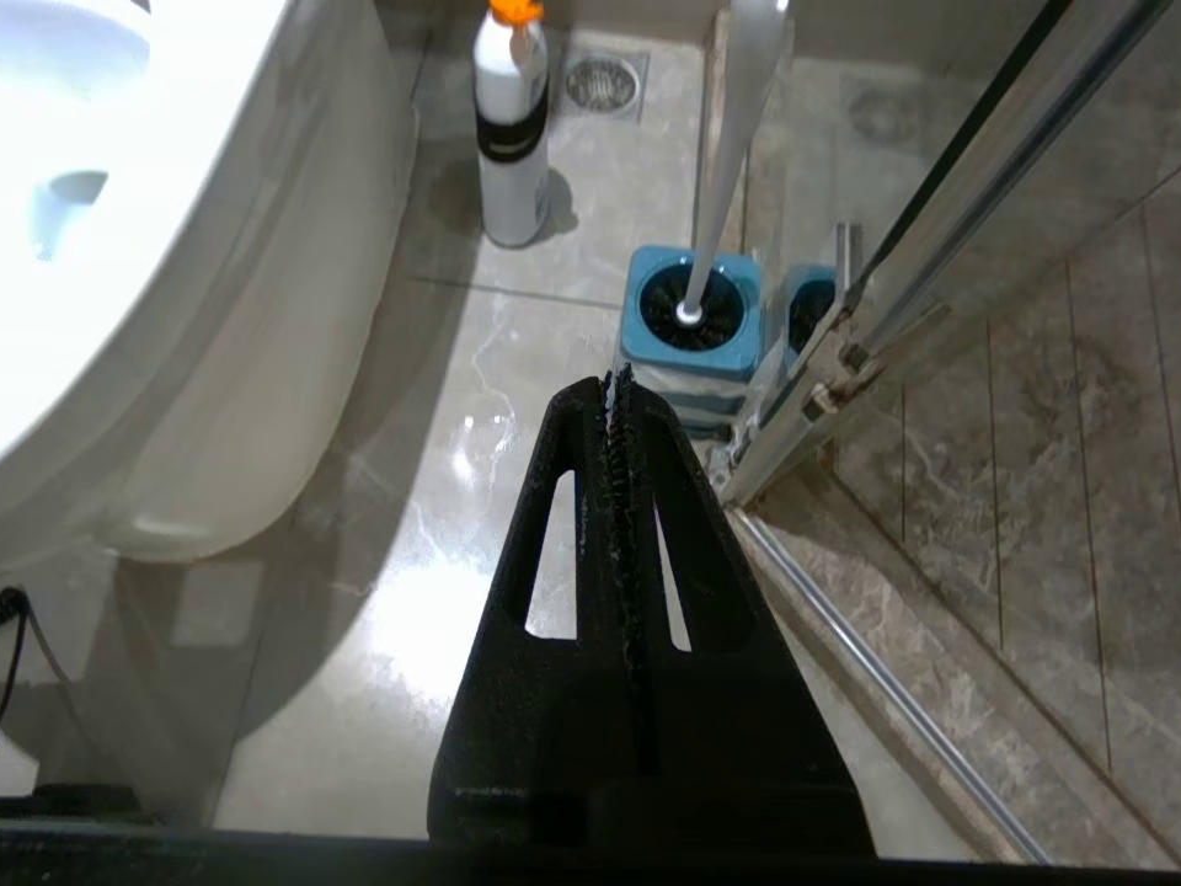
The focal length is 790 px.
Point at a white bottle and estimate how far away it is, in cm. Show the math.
Position in the image: (511, 124)
Endpoints: (475, 125), (546, 123)
Span in the image = √((546 − 475)² + (125 − 123)²) = 71 px
Actual span ≈ 6.2 cm
Distance = focal length × actual span / span in the image = 790 × 6.2 / 71 = 69.0 cm
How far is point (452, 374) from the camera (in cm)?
76.4
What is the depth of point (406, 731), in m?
0.654
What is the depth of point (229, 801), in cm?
64.0
